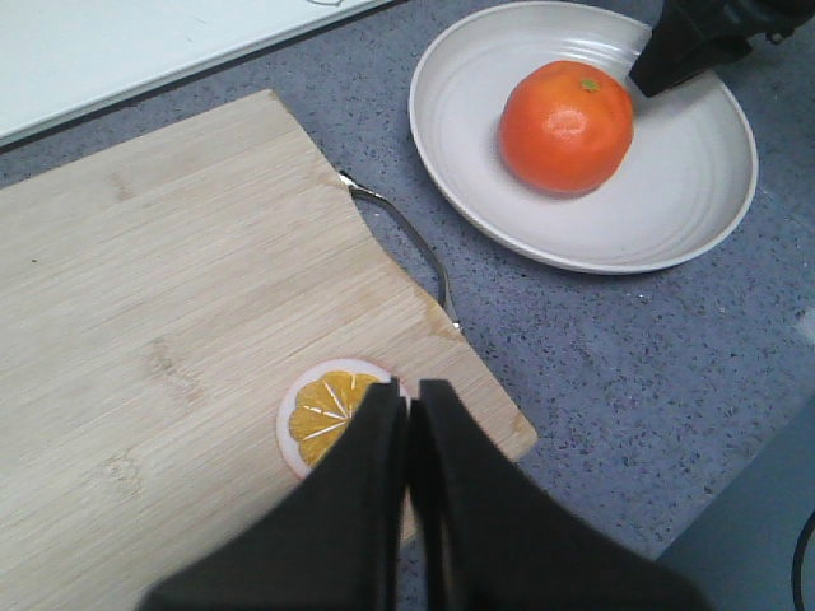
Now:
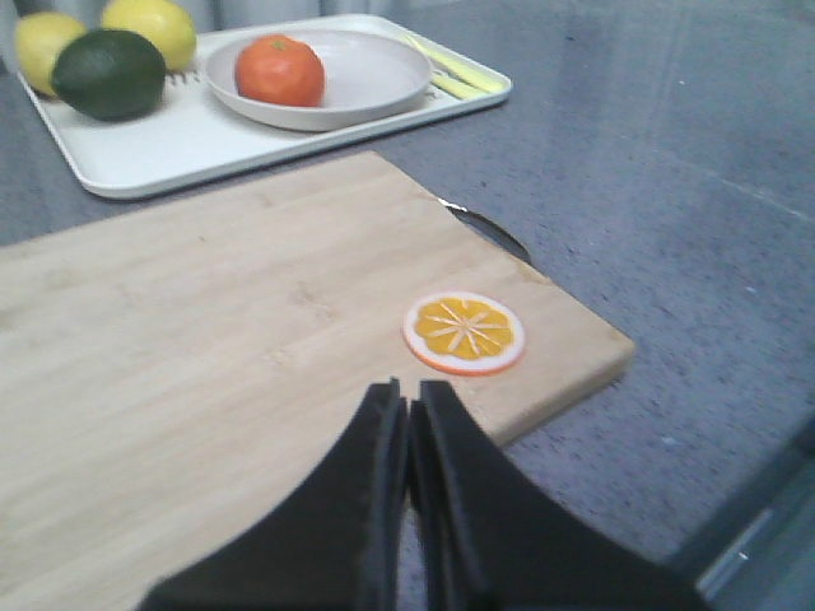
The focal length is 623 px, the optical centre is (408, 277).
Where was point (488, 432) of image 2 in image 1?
hidden
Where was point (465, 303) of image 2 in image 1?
[354, 380]
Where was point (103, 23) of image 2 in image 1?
out of view
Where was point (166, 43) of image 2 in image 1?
out of view
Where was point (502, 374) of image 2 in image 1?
hidden
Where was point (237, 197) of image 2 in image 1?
[84, 181]
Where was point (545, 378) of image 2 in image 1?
hidden
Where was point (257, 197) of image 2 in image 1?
[111, 181]
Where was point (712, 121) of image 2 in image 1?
hidden
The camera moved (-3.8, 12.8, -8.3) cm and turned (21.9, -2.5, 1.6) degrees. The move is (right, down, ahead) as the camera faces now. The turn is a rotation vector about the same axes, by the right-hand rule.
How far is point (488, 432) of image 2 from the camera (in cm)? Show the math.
Match in image 1: hidden, so can't triangulate
Estimated depth ≈ 25.9 cm
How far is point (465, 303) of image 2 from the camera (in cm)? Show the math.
Match in image 1: (354, 380)
Lens distortion: small
With the camera's turn undone = (354, 380) rotated by (-21.9, 2.5, -1.6) degrees = (382, 656)
Parallax in y = 656 − 303 = 353 px
Pixels from centre = 656 − 277 = 379 px
Depth = (focal length × move down − pixels from centre × move ahead) / parallax = (623 × 12.8 − 379 × (-8.3)) / 353 = (7974.4 − (-3145.7)) / 353 = 11120.1 / 353 = 31.5 cm
